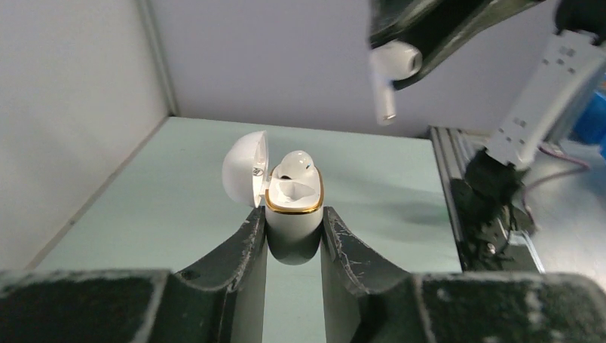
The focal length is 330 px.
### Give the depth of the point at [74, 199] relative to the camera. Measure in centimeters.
The depth of the point at [74, 199] is 63.7 centimeters.

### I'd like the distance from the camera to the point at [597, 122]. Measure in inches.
The point at [597, 122] appears at a camera distance of 30.4 inches.

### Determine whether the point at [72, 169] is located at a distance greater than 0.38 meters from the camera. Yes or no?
yes

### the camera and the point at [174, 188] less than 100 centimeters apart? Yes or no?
yes

